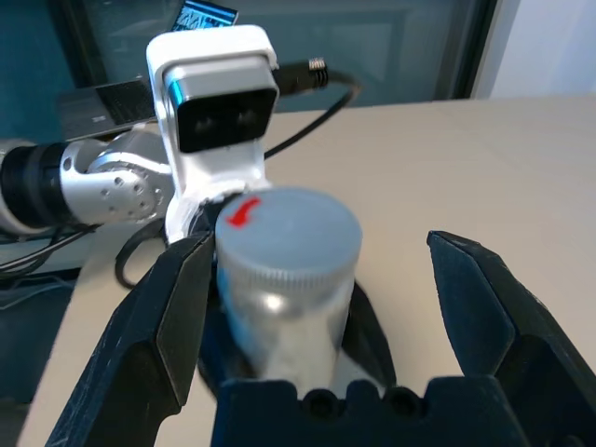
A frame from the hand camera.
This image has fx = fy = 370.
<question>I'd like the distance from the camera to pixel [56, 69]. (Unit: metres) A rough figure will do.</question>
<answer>1.03 meters</answer>
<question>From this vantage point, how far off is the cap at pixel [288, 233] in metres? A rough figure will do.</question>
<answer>0.13 meters</answer>
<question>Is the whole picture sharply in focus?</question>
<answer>No, the picture is rather soft, and the container and background look blurred.</answer>
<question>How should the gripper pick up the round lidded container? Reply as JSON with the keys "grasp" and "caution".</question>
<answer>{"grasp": "close the jaws around opposite sides of the body, below the lid", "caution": "keep it upright and avoid bumping the robot arm and camera behind it"}</answer>
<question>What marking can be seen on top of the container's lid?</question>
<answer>A small red mark</answer>
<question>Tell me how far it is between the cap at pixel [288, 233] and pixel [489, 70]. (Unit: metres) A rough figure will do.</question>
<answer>1.51 meters</answer>
